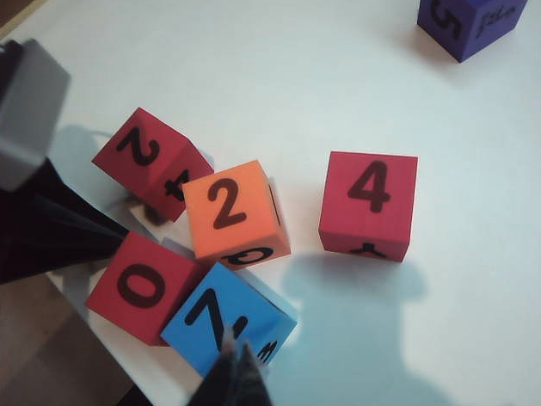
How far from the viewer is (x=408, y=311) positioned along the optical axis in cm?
24.0

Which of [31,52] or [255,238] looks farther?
[255,238]

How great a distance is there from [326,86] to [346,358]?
0.656 ft

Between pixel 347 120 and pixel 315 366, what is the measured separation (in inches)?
6.86

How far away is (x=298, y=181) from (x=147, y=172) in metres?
0.11

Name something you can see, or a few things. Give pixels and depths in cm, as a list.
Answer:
- purple block (470, 23): 25.7 cm

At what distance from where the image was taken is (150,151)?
0.26 m

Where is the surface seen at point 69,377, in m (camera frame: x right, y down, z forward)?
(-0.527, 0.456, 1.034)

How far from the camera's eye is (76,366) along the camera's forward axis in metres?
1.04

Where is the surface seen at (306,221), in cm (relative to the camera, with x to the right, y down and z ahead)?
(2.5, 1.3, 27.5)

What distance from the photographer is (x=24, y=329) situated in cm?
110.9

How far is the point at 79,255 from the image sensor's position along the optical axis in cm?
25.1

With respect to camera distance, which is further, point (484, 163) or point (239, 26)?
point (239, 26)

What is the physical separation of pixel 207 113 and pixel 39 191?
0.14 metres

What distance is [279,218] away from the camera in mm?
262

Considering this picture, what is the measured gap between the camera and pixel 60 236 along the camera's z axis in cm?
22.5

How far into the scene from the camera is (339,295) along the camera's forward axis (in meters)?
0.25
